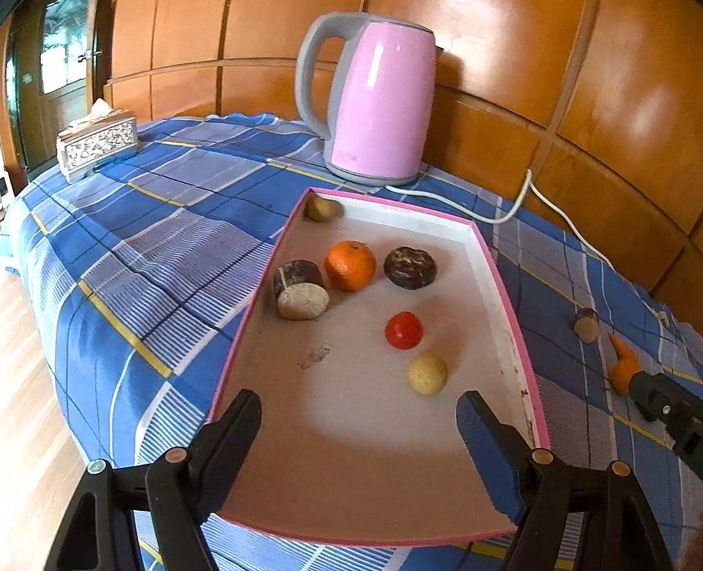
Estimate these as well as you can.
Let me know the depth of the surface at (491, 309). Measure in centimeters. Approx. 23.9 cm
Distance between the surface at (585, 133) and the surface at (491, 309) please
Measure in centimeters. Approx. 41.7 cm
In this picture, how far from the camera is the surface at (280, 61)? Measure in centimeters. Approx. 52.9 cm
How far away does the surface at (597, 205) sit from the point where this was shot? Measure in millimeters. Approx. 405 mm
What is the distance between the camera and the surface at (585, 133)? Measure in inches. Approx. 13.9 in
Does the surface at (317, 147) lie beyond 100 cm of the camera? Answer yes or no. No
